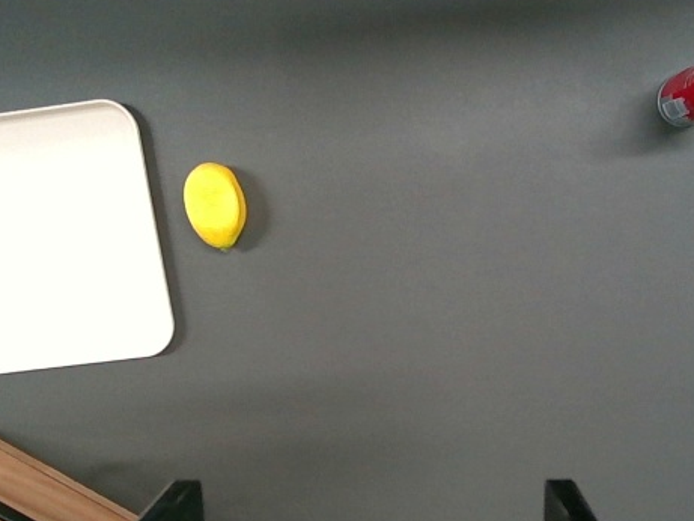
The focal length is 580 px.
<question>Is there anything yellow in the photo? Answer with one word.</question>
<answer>Yes</answer>
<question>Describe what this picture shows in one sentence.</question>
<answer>A gray surface seen from above holds a white tray on the left, a yellow lemon-like object beside it, and part of a red can at the right, with a wooden edge and dark gripper tips along the bottom.</answer>
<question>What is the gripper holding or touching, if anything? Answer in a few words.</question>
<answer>Nothing</answer>
<question>How much distance separates the camera from the spot at pixel column 17, row 518?</question>
<answer>21.9 inches</answer>
